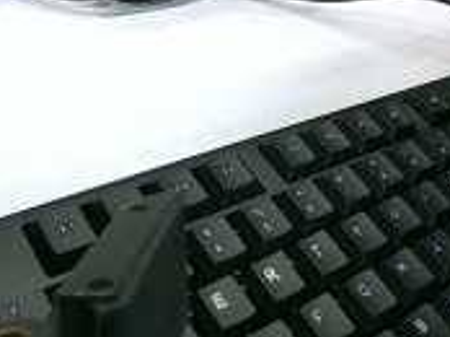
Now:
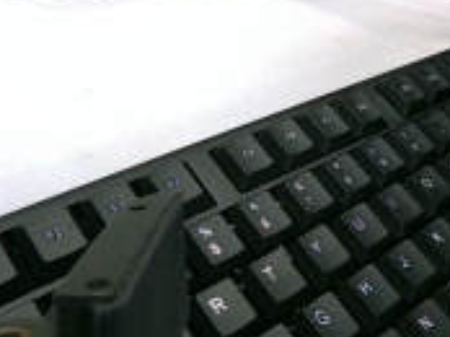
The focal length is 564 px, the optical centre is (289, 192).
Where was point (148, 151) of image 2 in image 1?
[200, 150]
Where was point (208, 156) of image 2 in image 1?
[257, 151]
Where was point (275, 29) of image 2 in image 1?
[310, 51]
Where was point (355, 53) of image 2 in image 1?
[384, 73]
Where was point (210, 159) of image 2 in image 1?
[259, 153]
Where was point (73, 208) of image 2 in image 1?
[141, 188]
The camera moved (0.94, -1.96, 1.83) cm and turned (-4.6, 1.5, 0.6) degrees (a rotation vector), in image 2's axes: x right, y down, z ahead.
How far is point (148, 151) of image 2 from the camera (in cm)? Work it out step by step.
Same point in image 1: (200, 150)
Lens distortion: small
Corrected for the turn = (200, 150) rotated by (4.6, -1.5, -0.6) degrees = (183, 105)
Disparity in y = 105 - 151 = -46 px
Pixels from centre = 105 - 192 = -87 px
Depth = (focal length * move down - pixels from centre * move ahead) / disparity = (564 * (-1.96) - (-87) * 1.83) / (-46) = (-1105.44 - (-159.21)) / (-46) = -946.23 / (-46) = 20.6 cm
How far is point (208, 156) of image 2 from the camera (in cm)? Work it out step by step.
Same point in image 1: (257, 151)
Lens distortion: small
Corrected for the turn = (257, 151) rotated by (4.6, -1.5, -0.6) degrees = (241, 105)
Disparity in y = 105 - 156 = -51 px
Pixels from centre = 105 - 192 = -87 px
Depth = (focal length * move down - pixels from centre * move ahead) / disparity = (564 * (-1.96) - (-87) * 1.83) / (-51) = (-1105.44 - (-159.21)) / (-51) = -946.23 / (-51) = 18.6 cm
